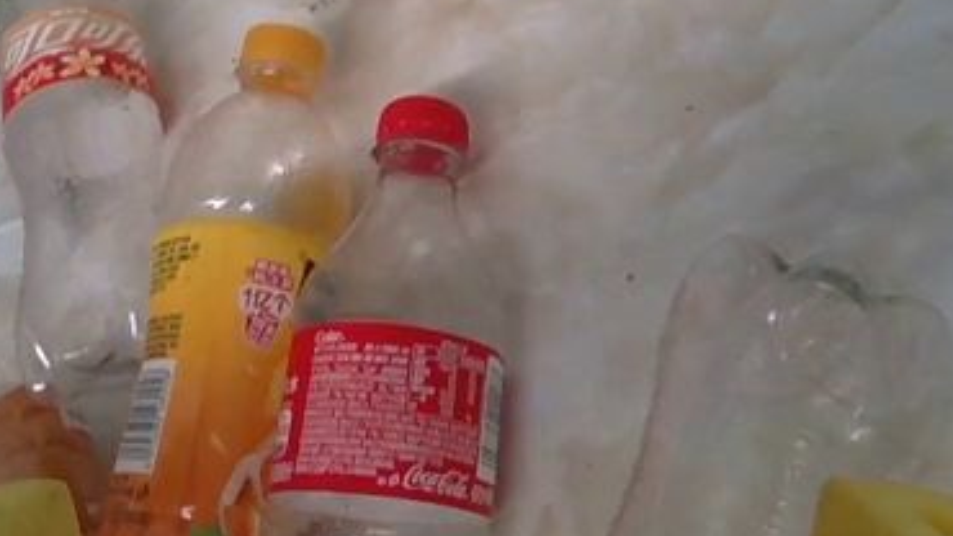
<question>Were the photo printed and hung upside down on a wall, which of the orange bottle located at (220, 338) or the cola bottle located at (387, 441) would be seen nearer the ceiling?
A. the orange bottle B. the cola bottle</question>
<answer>B</answer>
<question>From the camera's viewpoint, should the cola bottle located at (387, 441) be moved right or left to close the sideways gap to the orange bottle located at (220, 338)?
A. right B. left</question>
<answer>B</answer>
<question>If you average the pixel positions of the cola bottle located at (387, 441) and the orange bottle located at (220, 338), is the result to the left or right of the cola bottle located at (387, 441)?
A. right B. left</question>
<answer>B</answer>
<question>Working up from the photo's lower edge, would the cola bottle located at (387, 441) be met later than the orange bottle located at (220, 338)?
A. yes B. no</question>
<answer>B</answer>
